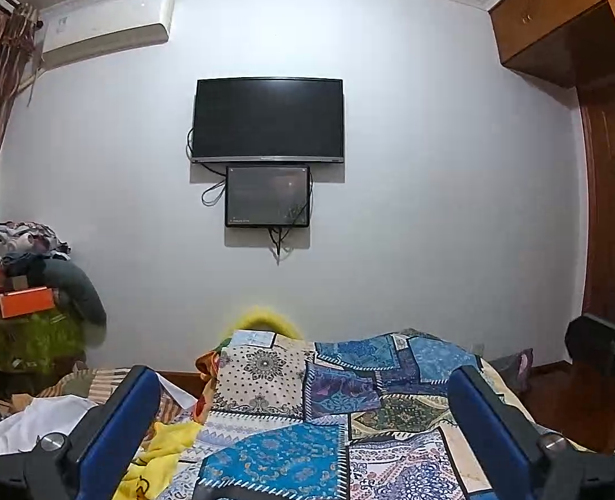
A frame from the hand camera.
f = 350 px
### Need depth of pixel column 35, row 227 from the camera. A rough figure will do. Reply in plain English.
Depth: 4 feet.

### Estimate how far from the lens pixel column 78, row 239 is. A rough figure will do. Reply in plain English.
Estimated at 5 feet.

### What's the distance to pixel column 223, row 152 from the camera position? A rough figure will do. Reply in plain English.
That's 5 feet.

